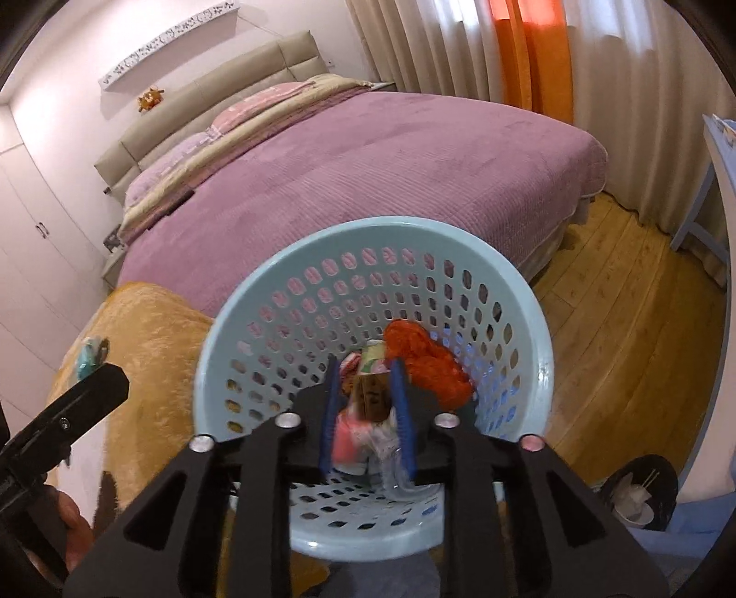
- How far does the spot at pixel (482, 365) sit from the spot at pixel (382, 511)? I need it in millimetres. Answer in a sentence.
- It comes to 167 mm.
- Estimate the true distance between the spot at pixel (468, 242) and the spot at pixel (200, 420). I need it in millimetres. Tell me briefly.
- Roughly 252 mm in a straight line.
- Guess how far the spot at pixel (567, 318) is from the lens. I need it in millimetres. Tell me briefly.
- 811 mm, roughly.
